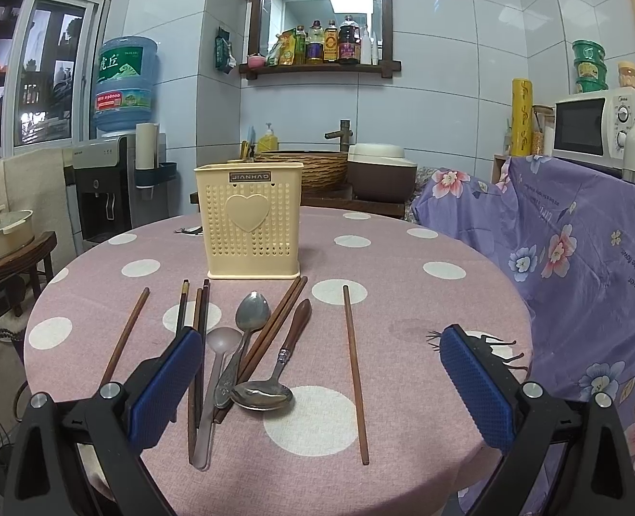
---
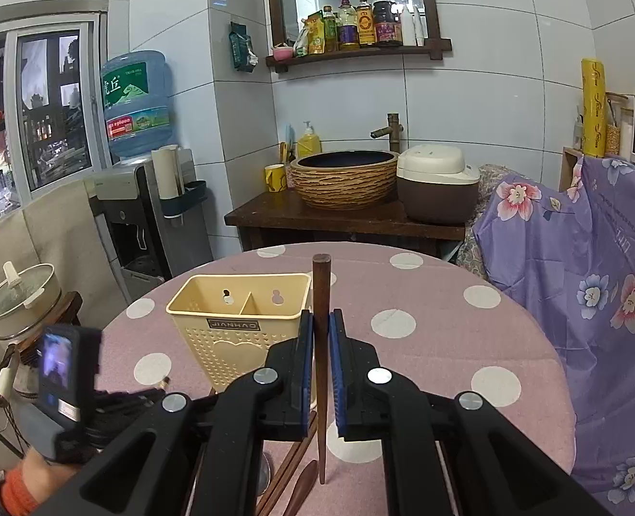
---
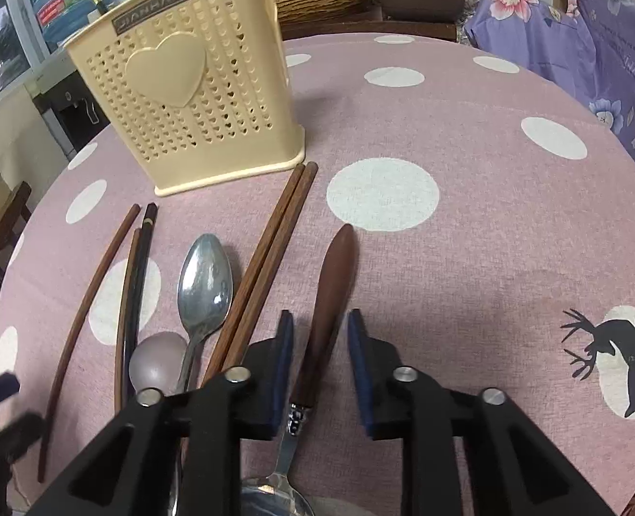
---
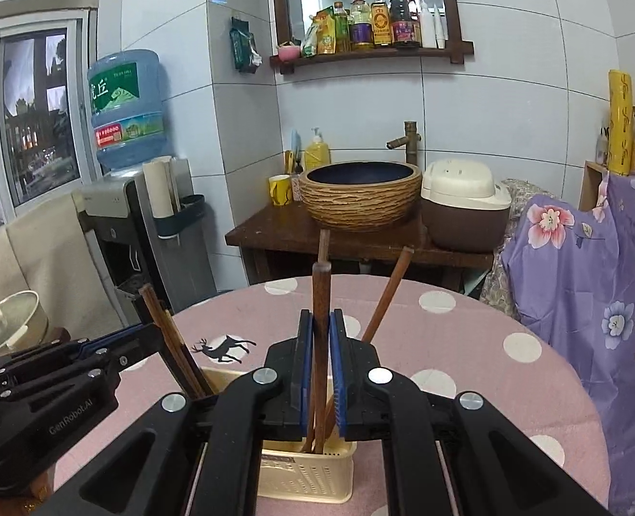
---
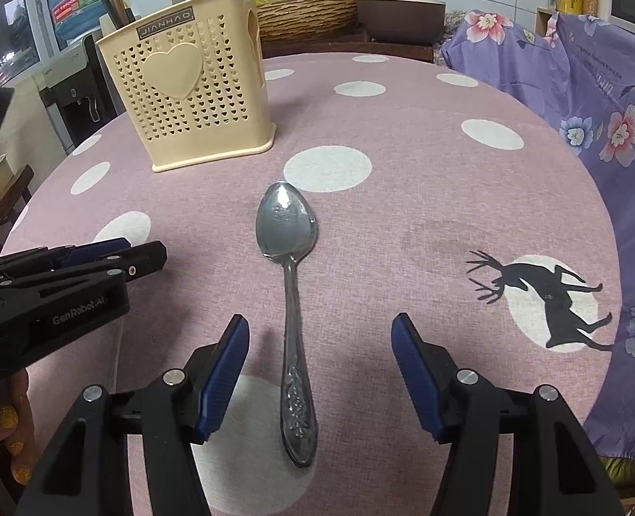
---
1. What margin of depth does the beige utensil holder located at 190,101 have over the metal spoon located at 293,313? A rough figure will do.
7 cm
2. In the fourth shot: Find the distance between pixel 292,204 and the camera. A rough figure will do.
113 cm
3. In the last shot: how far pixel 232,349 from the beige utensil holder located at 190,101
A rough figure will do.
22 cm
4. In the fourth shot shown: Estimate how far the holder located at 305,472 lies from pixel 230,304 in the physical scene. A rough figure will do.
44 cm
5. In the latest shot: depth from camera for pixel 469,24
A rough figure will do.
51 cm
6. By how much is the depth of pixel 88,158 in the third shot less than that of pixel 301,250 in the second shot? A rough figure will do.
36 cm
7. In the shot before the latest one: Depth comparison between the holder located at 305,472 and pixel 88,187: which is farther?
pixel 88,187
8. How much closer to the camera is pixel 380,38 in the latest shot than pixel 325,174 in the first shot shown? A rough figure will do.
43 cm
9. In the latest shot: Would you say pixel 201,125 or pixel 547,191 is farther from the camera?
pixel 201,125
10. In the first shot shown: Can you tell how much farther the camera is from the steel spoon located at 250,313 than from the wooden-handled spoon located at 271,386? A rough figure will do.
9 cm
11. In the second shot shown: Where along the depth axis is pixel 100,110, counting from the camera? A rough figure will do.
88 cm
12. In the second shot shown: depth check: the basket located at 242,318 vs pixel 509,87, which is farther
pixel 509,87
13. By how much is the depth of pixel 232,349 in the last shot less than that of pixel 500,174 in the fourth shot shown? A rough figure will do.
84 cm
